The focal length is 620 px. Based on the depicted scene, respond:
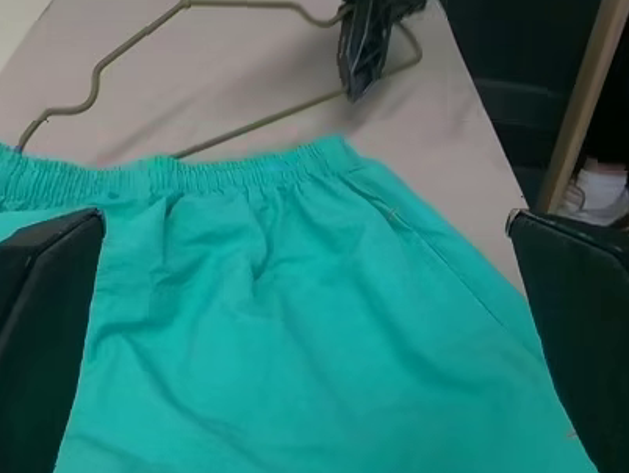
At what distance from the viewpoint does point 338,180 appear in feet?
1.172

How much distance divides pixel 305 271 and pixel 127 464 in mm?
125

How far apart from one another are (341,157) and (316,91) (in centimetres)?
11.7

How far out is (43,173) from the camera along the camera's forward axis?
1.193ft

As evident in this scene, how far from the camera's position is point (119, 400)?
0.893 ft

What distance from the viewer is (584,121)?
86.9cm

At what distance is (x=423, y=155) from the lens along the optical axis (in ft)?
1.344

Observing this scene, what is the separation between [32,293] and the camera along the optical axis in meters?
0.071

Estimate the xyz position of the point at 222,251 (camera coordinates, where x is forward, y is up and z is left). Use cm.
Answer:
(32.4, -0.8, 4.9)

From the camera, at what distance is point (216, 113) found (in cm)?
44.6

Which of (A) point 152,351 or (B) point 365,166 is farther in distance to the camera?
(B) point 365,166

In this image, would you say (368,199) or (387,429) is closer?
(387,429)

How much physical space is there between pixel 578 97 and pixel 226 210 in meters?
0.678

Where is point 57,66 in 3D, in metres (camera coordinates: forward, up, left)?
(0.500, 0.146, 0.220)

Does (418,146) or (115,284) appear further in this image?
(418,146)

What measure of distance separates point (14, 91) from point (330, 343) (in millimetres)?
350

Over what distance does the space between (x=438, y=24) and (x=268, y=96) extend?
18.0cm

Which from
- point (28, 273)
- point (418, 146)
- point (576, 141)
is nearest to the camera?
point (28, 273)

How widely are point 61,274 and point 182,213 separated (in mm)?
257

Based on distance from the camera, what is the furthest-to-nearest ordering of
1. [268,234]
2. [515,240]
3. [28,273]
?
[268,234] → [515,240] → [28,273]

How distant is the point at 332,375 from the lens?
0.934ft

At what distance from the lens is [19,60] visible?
51.1cm

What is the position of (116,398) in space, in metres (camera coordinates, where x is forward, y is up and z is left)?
(0.272, -0.072, 0.088)
